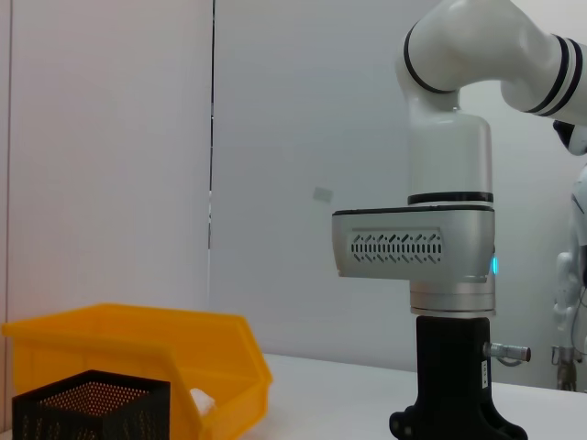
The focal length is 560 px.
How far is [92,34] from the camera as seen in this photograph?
0.680 meters

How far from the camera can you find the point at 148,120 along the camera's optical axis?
2.571 feet

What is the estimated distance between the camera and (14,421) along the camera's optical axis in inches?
13.79

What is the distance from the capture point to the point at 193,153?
894 mm

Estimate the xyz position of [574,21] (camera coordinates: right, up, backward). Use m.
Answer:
(1.189, 0.834, -2.332)

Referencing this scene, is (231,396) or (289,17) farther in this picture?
(289,17)

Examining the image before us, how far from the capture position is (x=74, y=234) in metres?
0.660

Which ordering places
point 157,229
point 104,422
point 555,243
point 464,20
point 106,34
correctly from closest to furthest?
point 104,422, point 464,20, point 106,34, point 157,229, point 555,243

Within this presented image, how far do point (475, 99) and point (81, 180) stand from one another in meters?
2.077

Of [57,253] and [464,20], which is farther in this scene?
[57,253]

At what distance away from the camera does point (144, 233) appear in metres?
0.783

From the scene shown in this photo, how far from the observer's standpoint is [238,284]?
935mm

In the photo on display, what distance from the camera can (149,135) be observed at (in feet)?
2.581

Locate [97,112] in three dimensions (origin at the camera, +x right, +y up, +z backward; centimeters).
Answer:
(-23.3, 13.6, -69.0)

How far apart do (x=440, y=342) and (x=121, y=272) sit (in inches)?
18.39

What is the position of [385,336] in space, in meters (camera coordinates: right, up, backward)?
(0.150, -0.175, -0.855)

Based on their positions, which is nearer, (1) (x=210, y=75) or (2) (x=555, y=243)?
(1) (x=210, y=75)

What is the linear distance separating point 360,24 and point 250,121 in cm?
22.9

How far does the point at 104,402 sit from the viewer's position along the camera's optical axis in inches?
16.15

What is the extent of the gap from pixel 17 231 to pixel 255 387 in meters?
0.295

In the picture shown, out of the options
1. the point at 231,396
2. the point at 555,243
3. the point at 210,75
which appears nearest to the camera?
the point at 231,396

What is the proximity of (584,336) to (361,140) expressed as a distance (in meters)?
1.590

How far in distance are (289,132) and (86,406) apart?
58.4 centimetres
